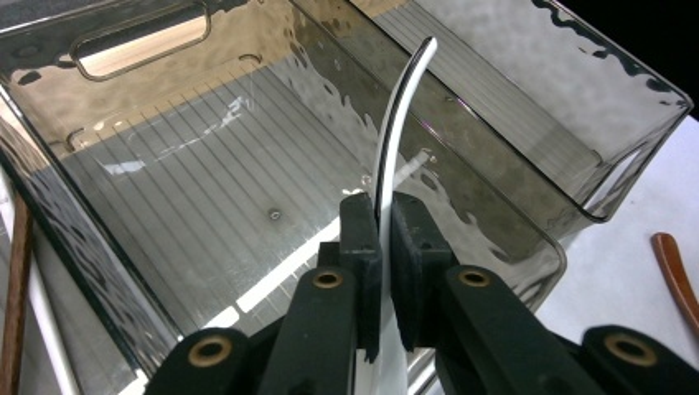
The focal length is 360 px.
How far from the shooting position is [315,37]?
22.0cm

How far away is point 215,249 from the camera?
0.703ft

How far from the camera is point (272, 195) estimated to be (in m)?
0.238

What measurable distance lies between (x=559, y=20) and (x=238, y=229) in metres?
0.290

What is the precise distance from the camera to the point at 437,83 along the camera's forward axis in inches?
8.30

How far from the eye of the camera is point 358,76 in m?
0.210

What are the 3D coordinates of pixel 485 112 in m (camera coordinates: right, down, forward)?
(0.119, -0.075, 0.313)

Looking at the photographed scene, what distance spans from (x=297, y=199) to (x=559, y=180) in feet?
0.707

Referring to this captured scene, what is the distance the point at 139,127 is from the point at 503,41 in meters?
0.309

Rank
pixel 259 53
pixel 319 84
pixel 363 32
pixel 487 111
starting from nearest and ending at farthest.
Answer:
pixel 363 32
pixel 319 84
pixel 259 53
pixel 487 111

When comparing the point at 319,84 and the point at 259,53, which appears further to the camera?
the point at 259,53

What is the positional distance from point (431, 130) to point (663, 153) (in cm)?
28.7

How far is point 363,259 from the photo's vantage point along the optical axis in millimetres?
74

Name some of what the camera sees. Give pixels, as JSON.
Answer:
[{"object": "thin white utensil", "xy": [396, 132]}]

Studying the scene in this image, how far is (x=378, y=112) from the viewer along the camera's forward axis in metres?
0.216

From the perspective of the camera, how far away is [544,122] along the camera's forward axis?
1.052ft

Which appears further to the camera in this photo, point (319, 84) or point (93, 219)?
point (319, 84)

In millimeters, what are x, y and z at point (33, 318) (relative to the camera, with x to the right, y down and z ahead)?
(-161, 61, 181)
